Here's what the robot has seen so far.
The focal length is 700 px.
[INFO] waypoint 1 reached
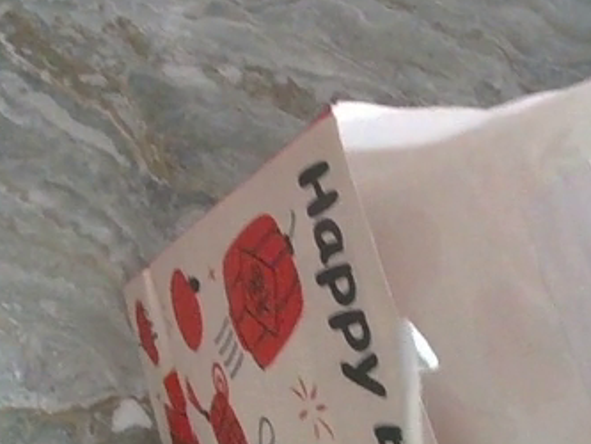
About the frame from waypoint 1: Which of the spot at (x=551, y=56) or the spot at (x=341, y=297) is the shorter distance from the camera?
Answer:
The spot at (x=341, y=297)
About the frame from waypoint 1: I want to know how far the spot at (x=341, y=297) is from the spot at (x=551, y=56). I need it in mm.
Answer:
546 millimetres
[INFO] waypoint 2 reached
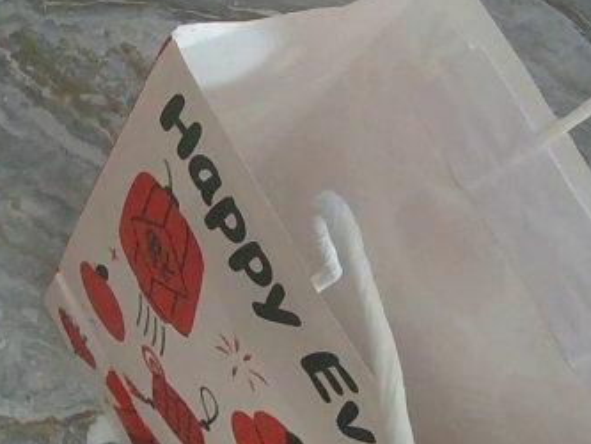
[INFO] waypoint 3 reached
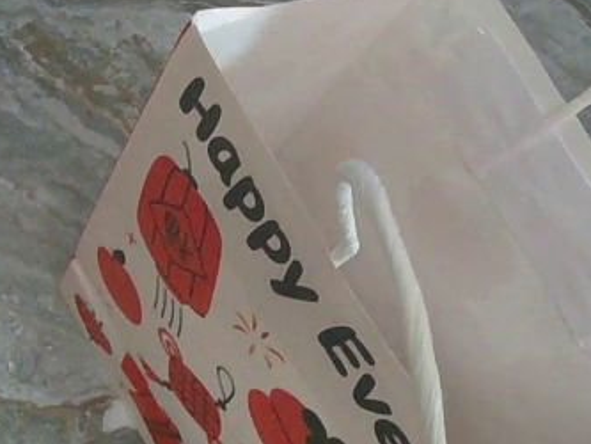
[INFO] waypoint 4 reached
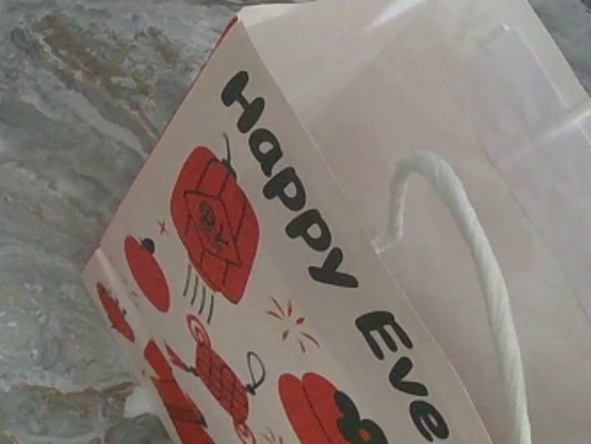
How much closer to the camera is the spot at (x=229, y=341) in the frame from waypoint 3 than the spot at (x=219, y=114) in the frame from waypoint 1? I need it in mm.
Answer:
234 millimetres
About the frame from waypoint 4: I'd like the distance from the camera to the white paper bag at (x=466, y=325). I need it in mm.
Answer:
320 millimetres
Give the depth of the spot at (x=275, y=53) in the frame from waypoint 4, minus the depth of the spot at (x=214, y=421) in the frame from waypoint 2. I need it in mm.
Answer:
-46 millimetres
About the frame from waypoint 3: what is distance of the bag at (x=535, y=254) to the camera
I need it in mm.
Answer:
260 millimetres
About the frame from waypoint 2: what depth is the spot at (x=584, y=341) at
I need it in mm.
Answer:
246 millimetres
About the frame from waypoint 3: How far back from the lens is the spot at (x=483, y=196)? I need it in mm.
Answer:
269 millimetres
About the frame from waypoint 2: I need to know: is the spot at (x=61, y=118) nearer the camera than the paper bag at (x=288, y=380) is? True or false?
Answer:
False
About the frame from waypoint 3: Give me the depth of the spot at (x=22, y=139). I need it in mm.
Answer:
419 millimetres
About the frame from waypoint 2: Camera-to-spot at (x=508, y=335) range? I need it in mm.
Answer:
275 millimetres
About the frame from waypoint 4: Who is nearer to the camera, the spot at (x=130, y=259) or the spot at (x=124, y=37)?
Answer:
The spot at (x=130, y=259)
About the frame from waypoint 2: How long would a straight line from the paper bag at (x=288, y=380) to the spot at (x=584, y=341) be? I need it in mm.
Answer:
118 millimetres
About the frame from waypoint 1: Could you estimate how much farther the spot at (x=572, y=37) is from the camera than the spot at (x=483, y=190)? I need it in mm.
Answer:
417 millimetres
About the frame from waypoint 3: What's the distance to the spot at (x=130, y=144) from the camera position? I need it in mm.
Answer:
235 millimetres
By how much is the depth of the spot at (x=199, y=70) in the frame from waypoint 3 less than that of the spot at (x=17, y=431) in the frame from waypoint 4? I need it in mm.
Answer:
181 millimetres
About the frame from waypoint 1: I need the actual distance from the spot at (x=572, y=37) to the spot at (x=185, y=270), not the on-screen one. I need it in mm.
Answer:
532 millimetres
